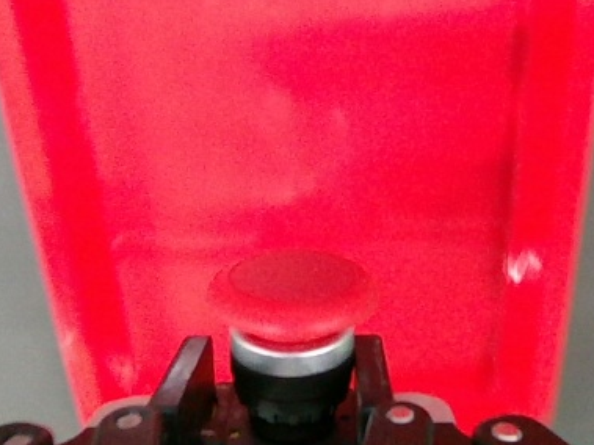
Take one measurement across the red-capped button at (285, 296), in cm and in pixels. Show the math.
Actual size: about 3.6 cm
Endpoints: (209, 296), (372, 296)
Size in the image = 372 - 209 = 163 px
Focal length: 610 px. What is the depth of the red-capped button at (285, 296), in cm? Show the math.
Depth = focal length * actual size / size in the image = 610 * 3.6 / 163 = 13.5 cm
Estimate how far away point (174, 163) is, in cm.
31.2
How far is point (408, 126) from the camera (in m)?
0.306
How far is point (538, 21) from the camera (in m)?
0.280
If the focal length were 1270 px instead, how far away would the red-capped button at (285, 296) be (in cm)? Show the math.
Depth = focal length * actual size / size in the image = 1270 * 3.6 / 163 = 28.0 cm
